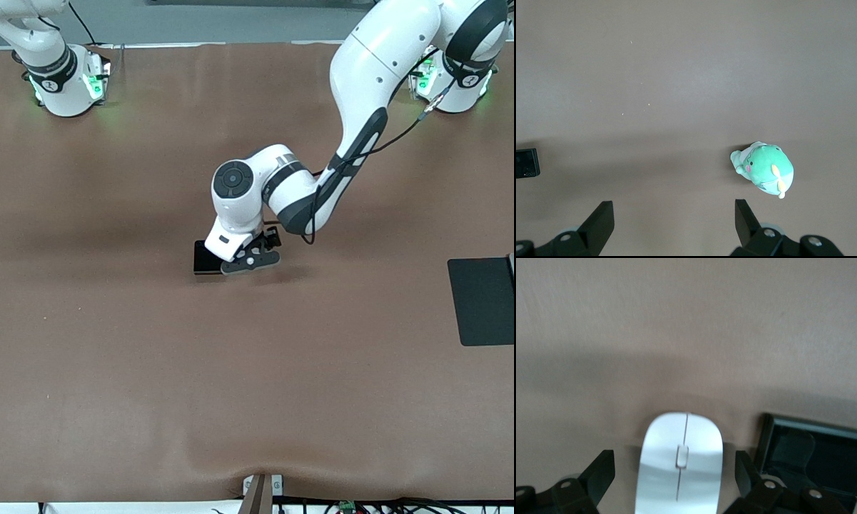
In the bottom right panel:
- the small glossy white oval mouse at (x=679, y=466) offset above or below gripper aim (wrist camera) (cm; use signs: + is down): -1.5
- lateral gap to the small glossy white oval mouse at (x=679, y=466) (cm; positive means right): +0.5
